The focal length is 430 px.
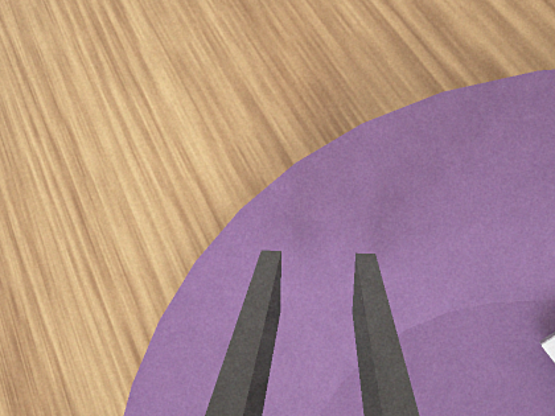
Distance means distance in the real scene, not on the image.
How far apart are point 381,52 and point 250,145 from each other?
0.169 feet

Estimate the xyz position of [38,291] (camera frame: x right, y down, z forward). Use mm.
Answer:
(-96, 34, 187)

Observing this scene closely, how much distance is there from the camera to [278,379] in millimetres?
121

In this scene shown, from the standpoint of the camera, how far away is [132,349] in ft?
0.522

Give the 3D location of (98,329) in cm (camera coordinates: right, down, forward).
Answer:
(-6.5, 4.5, 16.8)

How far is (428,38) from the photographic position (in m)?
0.120

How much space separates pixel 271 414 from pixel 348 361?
26 mm

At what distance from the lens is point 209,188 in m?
0.152

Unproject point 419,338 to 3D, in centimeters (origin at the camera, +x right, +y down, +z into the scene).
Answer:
(3.7, 3.4, 10.8)

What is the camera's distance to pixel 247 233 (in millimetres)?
119

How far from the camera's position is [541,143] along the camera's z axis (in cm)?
8.8

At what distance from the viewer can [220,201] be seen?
149 millimetres

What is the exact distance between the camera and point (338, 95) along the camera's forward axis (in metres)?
0.132

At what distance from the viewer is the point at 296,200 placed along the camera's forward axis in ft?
0.372
